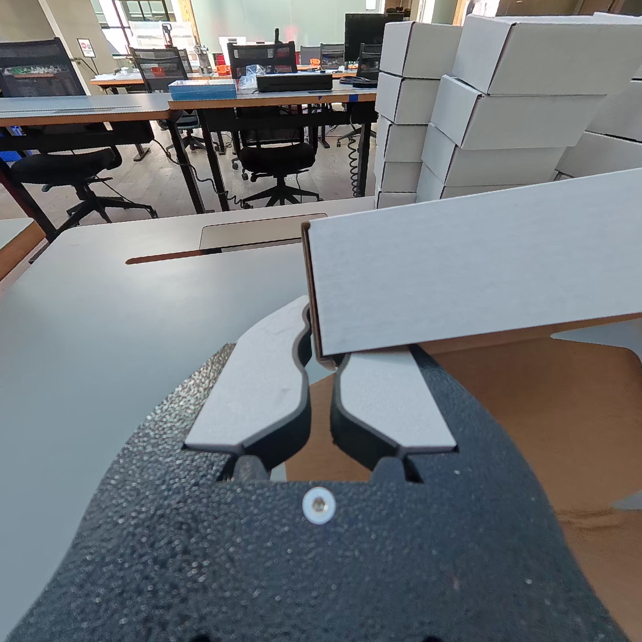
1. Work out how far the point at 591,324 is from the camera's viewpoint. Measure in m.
0.153 metres
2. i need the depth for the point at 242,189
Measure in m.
2.674 metres
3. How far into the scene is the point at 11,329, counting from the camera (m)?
0.344 metres
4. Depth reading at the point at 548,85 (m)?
0.288 metres
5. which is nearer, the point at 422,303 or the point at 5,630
The point at 422,303
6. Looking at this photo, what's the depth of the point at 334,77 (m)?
2.920 metres
